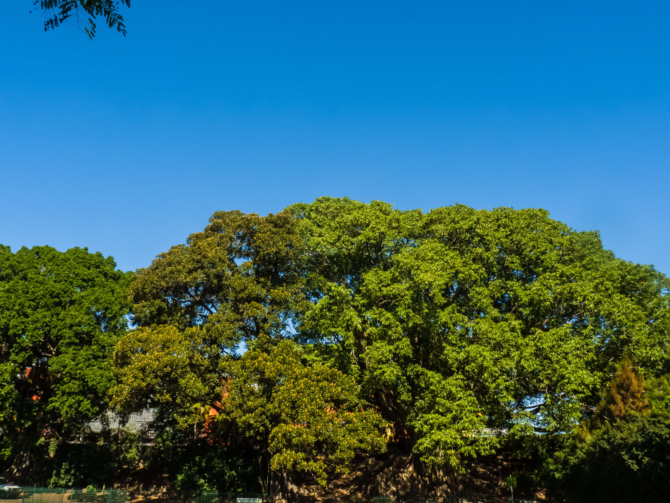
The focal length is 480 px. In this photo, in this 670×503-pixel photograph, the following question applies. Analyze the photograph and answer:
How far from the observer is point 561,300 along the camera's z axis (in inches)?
1025

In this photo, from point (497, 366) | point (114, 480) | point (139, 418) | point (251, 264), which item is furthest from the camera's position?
point (139, 418)

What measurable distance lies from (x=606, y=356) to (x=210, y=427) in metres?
24.1

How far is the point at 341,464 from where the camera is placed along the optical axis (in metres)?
23.4

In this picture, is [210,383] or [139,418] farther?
[139,418]

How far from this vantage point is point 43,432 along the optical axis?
30786mm

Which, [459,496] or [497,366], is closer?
[497,366]

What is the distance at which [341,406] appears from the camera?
25267 mm

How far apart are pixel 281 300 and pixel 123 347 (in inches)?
340

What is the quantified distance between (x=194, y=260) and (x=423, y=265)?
12848 mm

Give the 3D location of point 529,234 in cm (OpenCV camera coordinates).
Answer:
(1088, -92, 2728)

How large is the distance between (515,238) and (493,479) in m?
17.0

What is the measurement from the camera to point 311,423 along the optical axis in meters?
22.7

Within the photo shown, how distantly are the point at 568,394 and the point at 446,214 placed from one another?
11.8 meters

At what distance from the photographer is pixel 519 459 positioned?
112 ft

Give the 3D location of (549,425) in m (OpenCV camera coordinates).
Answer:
(10.67, 8.67, 24.15)

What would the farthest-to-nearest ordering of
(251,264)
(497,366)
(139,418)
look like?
(139,418), (251,264), (497,366)

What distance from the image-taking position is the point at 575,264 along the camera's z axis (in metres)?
27.1

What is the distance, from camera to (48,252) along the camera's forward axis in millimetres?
30575

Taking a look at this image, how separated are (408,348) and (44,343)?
2152cm

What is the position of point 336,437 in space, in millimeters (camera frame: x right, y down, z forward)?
(86, 8808, 22677)

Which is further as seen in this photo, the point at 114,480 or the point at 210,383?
the point at 114,480

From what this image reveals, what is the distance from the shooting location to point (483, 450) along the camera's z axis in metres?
22.5
